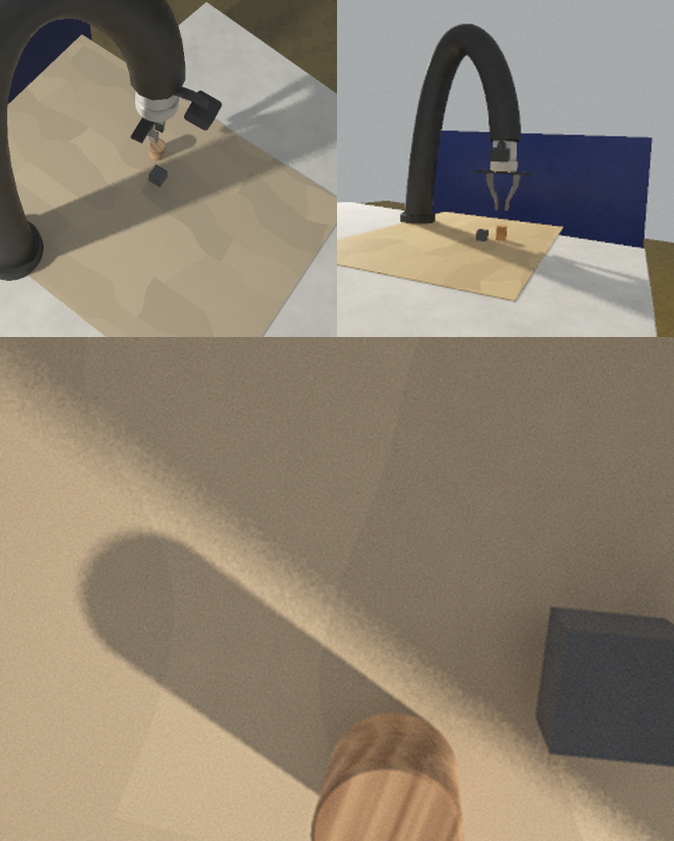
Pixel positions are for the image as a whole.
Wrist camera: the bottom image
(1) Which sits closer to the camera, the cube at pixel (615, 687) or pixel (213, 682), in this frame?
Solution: cube at pixel (615, 687)
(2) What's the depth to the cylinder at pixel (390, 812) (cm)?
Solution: 14.8
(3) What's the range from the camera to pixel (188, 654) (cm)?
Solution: 17.9
